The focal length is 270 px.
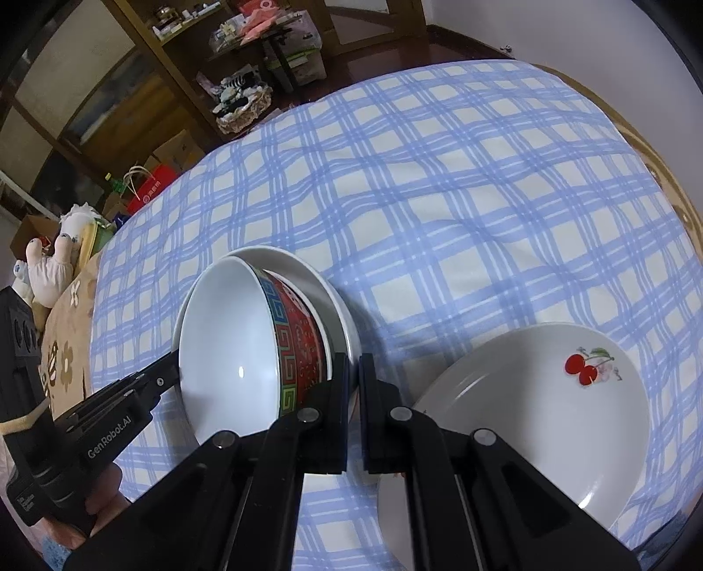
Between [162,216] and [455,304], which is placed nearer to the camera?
[455,304]

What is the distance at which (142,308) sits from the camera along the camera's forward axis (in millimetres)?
280

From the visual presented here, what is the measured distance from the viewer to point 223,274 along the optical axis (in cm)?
14.5

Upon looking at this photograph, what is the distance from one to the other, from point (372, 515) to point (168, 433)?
21.4 centimetres

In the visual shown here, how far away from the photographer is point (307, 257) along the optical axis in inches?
8.55

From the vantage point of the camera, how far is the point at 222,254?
0.253m

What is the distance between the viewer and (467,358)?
0.131 metres

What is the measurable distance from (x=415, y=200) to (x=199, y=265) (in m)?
0.227

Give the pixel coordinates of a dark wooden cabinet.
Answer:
[132, 88]

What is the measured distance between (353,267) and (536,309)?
0.445ft

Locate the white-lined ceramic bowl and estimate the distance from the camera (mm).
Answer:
(229,343), 165 mm

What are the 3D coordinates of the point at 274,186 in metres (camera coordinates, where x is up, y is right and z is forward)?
(0.113, -0.082, 0.268)

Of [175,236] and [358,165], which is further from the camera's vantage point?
[175,236]

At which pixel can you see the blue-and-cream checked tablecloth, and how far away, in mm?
[440, 198], 198 mm

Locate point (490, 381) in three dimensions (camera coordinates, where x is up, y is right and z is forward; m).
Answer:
(-0.053, 0.081, 0.137)

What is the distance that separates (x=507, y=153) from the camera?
0.202 meters

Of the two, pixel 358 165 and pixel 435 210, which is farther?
pixel 358 165

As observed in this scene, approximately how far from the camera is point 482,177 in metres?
0.202

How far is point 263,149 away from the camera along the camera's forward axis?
29.5 centimetres

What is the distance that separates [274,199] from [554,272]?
0.260 m
